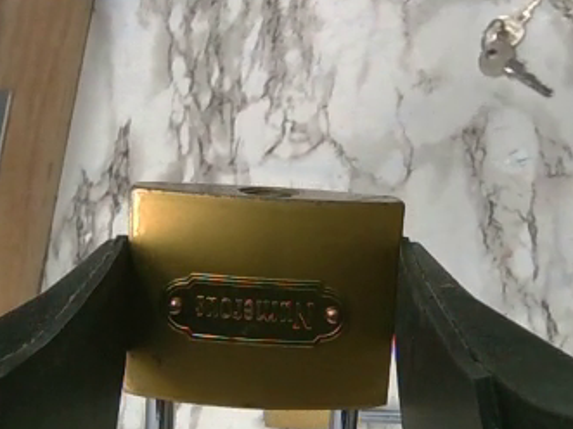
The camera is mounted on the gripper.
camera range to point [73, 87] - 21.3 in.
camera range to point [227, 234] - 5.4 in.
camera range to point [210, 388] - 5.6 in.
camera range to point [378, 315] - 5.6 in.
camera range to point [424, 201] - 14.3 in.
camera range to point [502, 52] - 13.8 in.
